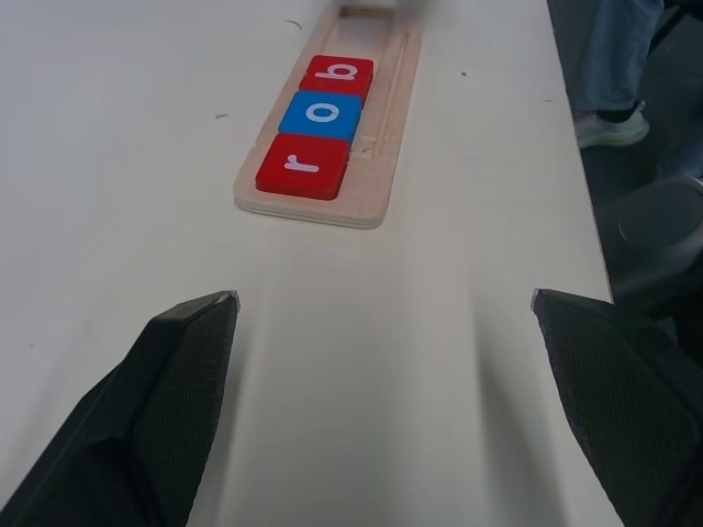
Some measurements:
<question>Is the red block at column 303, row 165's width under 7 centimetres? Write 1 for yes and 0 for no.</question>
<answer>1</answer>
<question>depth from camera for the red block at column 303, row 165</question>
<answer>The camera is 18.3 centimetres from the red block at column 303, row 165.</answer>
<question>Any idea how far the red block at column 303, row 165 is from the blue tile at column 321, row 114?</question>
<answer>Approximately 3.4 centimetres.</answer>
